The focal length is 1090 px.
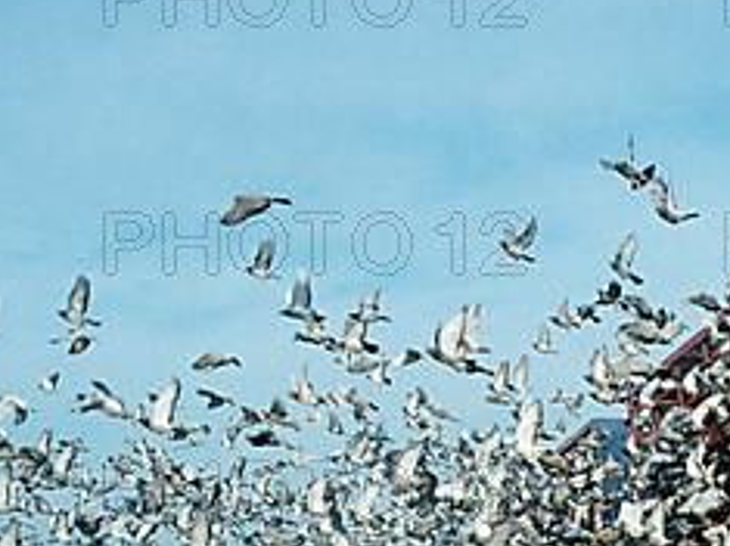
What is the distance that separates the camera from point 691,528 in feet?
34.5

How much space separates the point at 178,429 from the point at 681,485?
16.2ft

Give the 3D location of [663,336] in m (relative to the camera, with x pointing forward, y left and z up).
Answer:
(7.59, -2.10, -0.45)

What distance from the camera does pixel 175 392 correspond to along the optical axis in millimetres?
7543

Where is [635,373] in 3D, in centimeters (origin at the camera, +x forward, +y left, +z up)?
(804, -202, -76)

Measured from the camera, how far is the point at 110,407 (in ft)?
25.5

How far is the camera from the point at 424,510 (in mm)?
9627

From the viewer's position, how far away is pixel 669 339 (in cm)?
764

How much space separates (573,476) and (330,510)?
3064 millimetres

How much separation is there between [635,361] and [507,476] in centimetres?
232

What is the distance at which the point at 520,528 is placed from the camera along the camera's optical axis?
9.09 m

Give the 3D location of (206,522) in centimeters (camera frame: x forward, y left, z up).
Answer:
(815, 117, -187)

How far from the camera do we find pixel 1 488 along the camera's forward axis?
7.60 metres

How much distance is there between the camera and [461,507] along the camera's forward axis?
972 cm

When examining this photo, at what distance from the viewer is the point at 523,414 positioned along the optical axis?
23.0 feet
